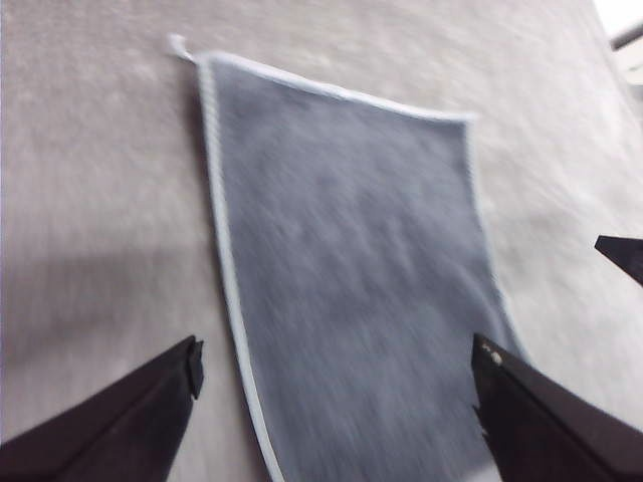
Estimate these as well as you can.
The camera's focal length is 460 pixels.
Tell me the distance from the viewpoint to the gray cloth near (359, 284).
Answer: Relative to the camera, the gray cloth near (359, 284) sits at a depth of 0.262 m.
